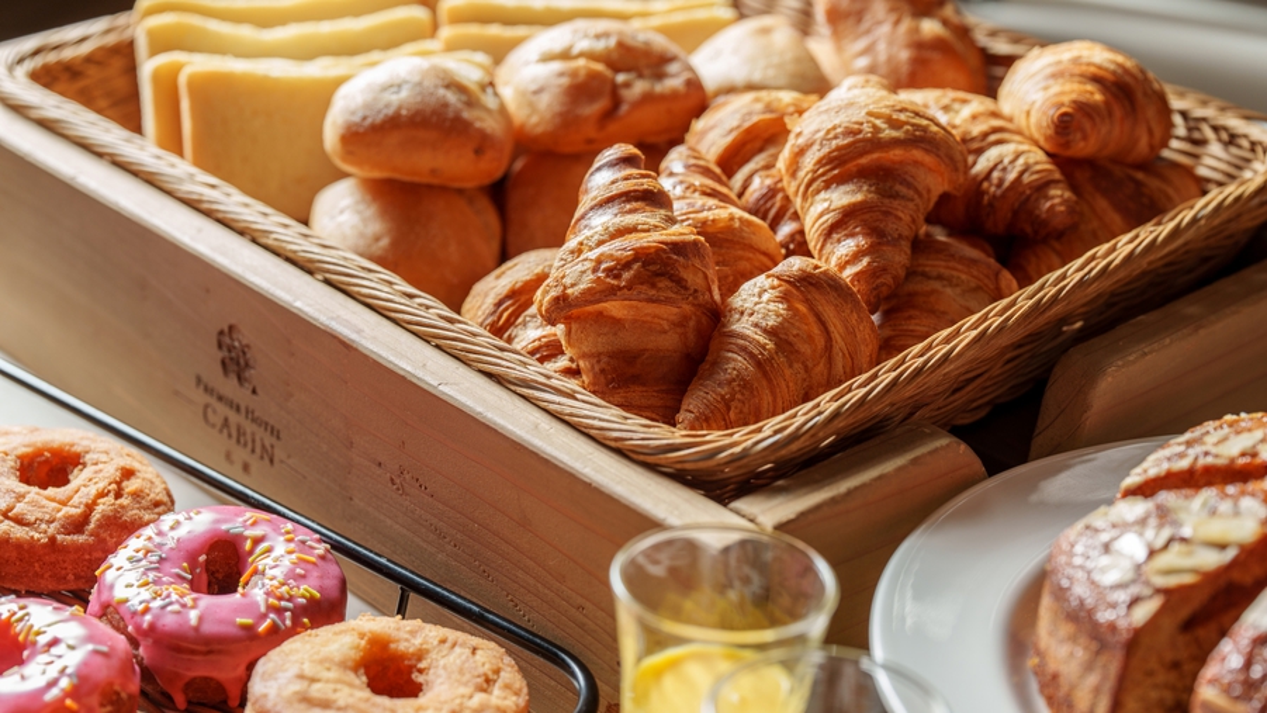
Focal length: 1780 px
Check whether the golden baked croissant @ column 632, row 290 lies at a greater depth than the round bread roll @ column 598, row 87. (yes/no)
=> no
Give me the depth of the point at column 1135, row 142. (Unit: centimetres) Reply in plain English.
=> The distance between the lens and the point at column 1135, row 142 is 74.7 centimetres.
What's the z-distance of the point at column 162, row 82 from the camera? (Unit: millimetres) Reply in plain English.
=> Seen from the camera, the point at column 162, row 82 lies at a depth of 828 millimetres.
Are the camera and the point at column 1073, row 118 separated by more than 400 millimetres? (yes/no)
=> yes
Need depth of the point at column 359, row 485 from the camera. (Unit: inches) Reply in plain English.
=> The camera is separated from the point at column 359, row 485 by 25.9 inches.
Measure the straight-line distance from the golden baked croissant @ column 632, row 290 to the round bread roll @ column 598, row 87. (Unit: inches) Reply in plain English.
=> distance from the golden baked croissant @ column 632, row 290 to the round bread roll @ column 598, row 87 is roughly 7.9 inches
